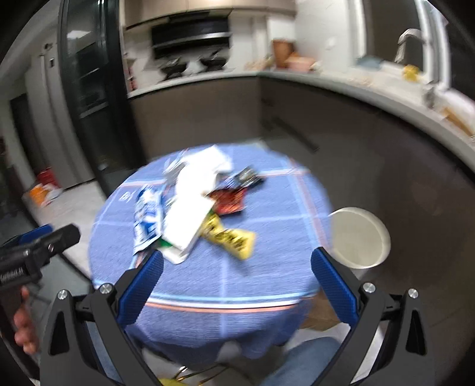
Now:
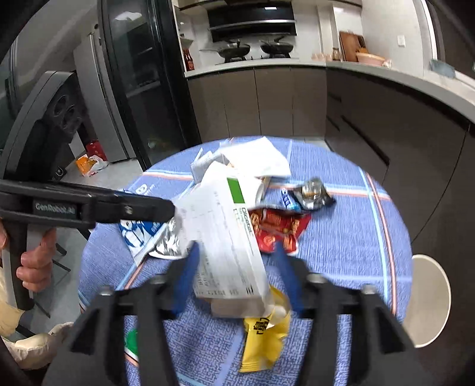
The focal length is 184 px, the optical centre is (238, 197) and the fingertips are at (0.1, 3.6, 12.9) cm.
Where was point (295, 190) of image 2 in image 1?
[238, 176]
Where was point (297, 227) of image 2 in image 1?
[240, 197]
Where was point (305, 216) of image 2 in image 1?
[246, 189]
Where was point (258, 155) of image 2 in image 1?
[211, 158]
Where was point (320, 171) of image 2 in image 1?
[255, 162]
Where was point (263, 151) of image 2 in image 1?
[215, 155]
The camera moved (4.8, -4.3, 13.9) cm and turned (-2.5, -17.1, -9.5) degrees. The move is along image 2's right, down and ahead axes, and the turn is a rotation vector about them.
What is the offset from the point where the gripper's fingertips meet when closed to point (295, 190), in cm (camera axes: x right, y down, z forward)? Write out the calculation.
Match in image 1: (238, 176)
Lens distortion: small
With the camera's turn undone = (238, 176) rotated by (2.5, 17.1, 9.5) degrees = (299, 172)
Parallax in y = 172 - 190 = -18 px
Pixels from centre = 172 - 197 = -25 px
Depth = (focal length * move down - pixels from centre * move ahead) / parallax = (184 * (-4.3) - (-25) * 13.9) / (-18) = (-791.2 - (-347.5)) / (-18) = -443.7 / (-18) = 24.6 cm
Right of the camera ≈ 7.9 cm
Down from the camera ≈ -1.0 cm
From the fingertips = (right, down, depth) - fingertips = (7.9, -1.0, 24.6) - (0.1, 3.6, 12.9) = (7.8, -4.6, 11.7) cm
Would the fingertips close on that exact spot? no
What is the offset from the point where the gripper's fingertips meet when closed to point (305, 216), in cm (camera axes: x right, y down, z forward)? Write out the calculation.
Match in image 1: (246, 189)
Lens distortion: small
With the camera's turn undone = (246, 189) rotated by (2.5, 17.1, 9.5) degrees = (305, 186)
Parallax in y = 186 - 216 = -30 px
Pixels from centre = 186 - 197 = -11 px
Depth = (focal length * move down - pixels from centre * move ahead) / parallax = (184 * (-4.3) - (-11) * 13.9) / (-30) = (-791.2 - (-152.9)) / (-30) = -638.3 / (-30) = 21.3 cm
Right of the camera ≈ 8.3 cm
Down from the camera ≈ 2.3 cm
From the fingertips = (right, down, depth) - fingertips = (8.3, 2.3, 21.3) - (0.1, 3.6, 12.9) = (8.2, -1.3, 8.4) cm
Would the fingertips close on that exact spot? no
